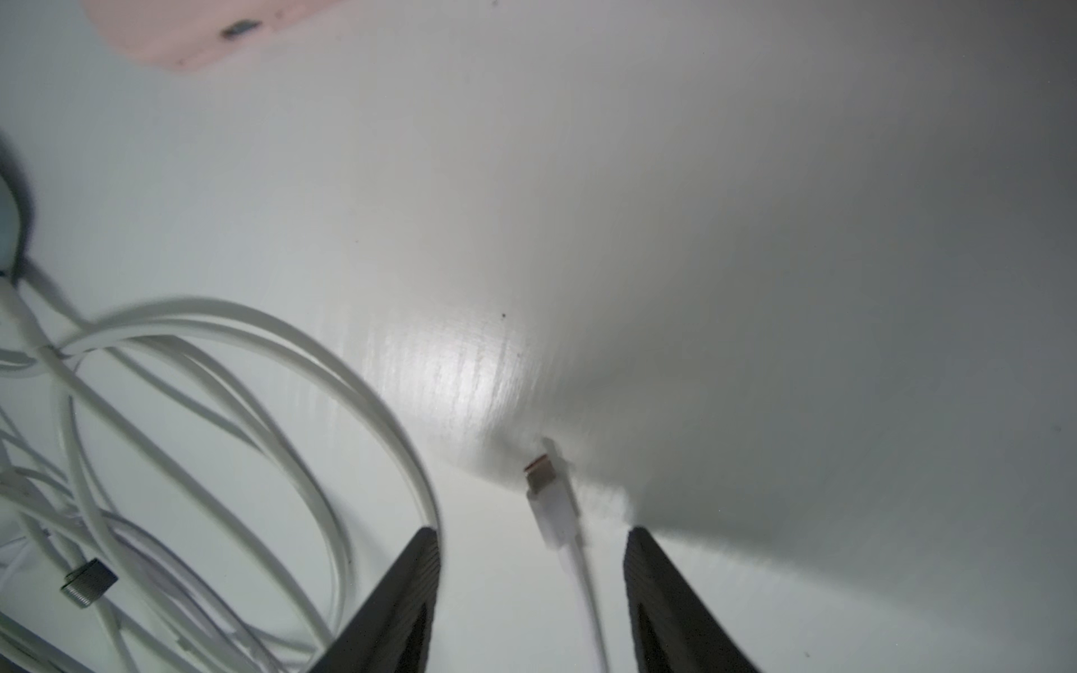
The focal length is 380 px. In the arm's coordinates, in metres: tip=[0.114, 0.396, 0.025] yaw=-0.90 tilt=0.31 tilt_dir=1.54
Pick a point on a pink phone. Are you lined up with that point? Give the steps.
Pink phone: pixel (170, 33)
Going straight down, the gripper lands at: (538, 525)
Error right in the picture ≈ -0.087 m
Error up in the picture ≈ 0.111 m
Picture right, in the arm's axes = (cos(yaw), sin(yaw)) = (cos(-0.90), sin(-0.90)) = (0.622, -0.783)
Picture up, in the arm's axes = (-sin(yaw), cos(yaw)) = (0.783, 0.622)
Move = error right * picture right + error up * picture up = -0.087 * (0.622, -0.783) + 0.111 * (0.783, 0.622) = (0.033, 0.137) m
New position = tip + move = (0.114, 0.396) + (0.033, 0.137) = (0.147, 0.533) m
Distance to move = sqrt(0.033^2 + 0.137^2) = 0.141 m
Lined up (within 0.02 m)? 0.141 >= 0.02, so no
